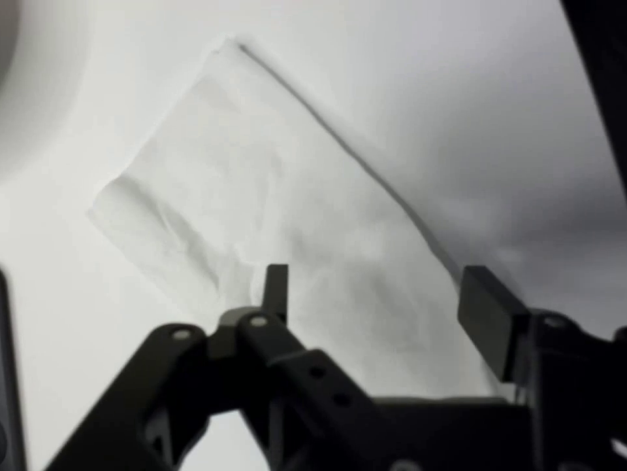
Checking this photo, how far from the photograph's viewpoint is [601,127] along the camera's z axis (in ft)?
0.62

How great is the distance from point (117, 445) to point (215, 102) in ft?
0.54

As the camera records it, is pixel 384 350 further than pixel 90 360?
No

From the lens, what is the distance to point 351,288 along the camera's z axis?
0.22 m

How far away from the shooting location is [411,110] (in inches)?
7.85

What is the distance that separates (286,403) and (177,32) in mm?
179

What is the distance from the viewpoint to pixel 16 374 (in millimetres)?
257

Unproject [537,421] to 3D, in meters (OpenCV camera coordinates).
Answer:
(0.037, 0.031, 0.082)

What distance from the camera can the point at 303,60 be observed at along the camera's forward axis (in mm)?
204

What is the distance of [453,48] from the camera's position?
0.633 ft

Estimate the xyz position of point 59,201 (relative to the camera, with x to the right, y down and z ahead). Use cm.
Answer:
(-12.9, -1.7, 23.6)

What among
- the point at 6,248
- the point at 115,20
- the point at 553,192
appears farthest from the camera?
the point at 6,248

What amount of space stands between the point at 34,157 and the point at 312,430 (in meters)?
0.22

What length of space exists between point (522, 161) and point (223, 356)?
0.14m

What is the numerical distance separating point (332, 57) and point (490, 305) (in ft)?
0.39

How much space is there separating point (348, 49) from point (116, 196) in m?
0.13

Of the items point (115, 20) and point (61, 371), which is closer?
point (115, 20)

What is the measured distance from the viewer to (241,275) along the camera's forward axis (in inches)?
8.82

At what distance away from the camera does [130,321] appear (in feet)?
0.79

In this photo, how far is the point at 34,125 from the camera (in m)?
0.23

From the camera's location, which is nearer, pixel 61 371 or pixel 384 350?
pixel 384 350

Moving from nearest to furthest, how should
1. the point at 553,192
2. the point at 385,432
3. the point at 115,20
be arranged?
the point at 385,432
the point at 553,192
the point at 115,20

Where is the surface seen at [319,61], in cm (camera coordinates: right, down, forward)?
(0.2, -7.3, 20.3)
